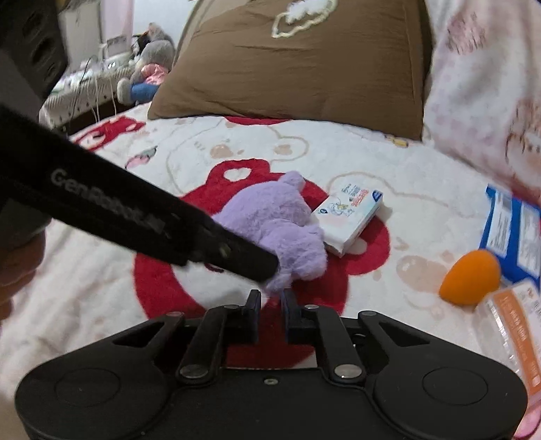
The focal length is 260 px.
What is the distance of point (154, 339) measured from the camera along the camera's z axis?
66 mm

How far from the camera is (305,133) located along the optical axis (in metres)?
0.37

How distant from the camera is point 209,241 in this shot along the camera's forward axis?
0.10m

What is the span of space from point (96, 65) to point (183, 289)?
141.8 cm

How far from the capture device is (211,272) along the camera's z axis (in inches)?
7.76

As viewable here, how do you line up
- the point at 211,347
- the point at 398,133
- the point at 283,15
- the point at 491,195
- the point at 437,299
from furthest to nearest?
the point at 283,15 → the point at 398,133 → the point at 491,195 → the point at 437,299 → the point at 211,347

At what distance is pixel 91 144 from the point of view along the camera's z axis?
1.621ft

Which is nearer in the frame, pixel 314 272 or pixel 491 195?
pixel 314 272

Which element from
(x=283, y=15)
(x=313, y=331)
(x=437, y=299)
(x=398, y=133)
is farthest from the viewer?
(x=283, y=15)

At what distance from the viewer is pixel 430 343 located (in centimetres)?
6.0

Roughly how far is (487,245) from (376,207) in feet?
0.37

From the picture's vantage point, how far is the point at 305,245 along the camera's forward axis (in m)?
0.17

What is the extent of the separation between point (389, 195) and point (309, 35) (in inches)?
12.11

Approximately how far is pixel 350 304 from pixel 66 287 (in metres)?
0.25

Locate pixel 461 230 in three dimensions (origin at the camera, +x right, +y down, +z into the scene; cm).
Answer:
(18.5, 0.7, 20.2)

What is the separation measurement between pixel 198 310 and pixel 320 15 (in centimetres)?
45.8

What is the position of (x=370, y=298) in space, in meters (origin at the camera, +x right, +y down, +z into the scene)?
(0.071, 0.055, 0.170)

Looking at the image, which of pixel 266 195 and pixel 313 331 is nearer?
pixel 313 331

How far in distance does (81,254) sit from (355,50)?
0.45 metres

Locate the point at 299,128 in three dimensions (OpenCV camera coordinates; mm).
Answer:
(44, -142, 387)

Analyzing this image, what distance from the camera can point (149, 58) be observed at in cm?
91.1

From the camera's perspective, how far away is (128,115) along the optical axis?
2.094ft

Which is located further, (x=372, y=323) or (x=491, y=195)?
(x=491, y=195)
